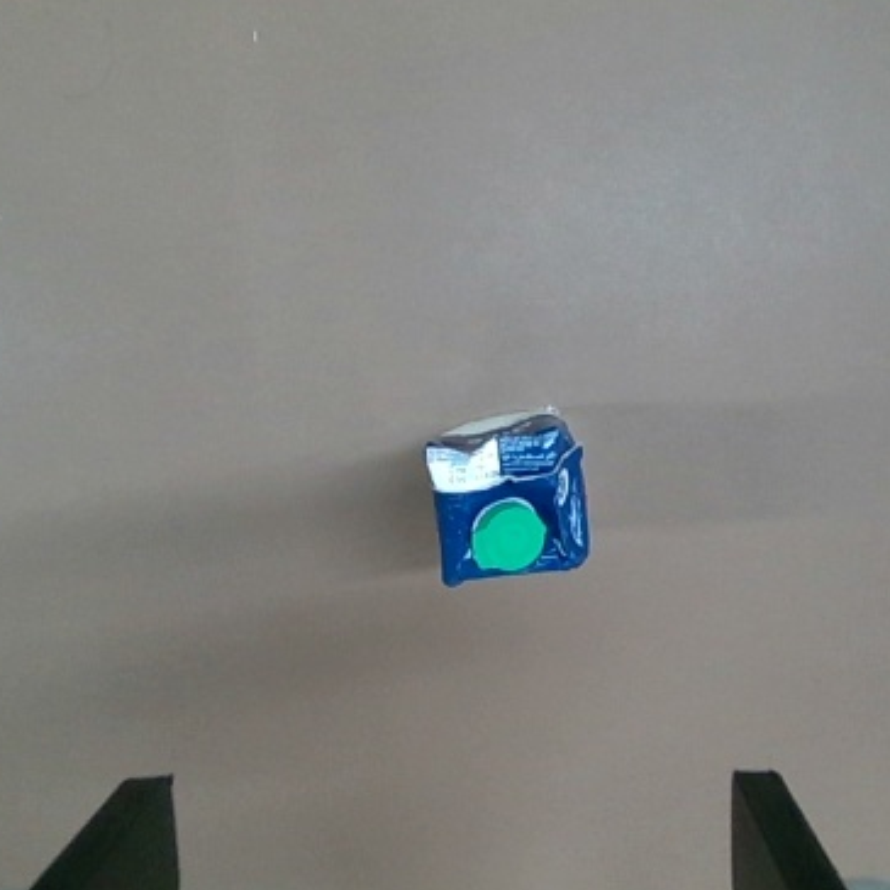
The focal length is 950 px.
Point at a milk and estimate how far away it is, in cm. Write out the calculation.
Pixel: (510, 510)
Opposite edges: (434, 506), (584, 485)
Span in pixels = sqrt((584 - 434)^2 + (506 - 485)^2) = 151 px
True span: about 7.3 cm
Distance from the camera = focal length * true span / span in pixels = 950 * 7.3 / 151 = 45.9 cm
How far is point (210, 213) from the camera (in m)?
0.607
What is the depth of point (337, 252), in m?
0.610
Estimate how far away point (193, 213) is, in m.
0.607
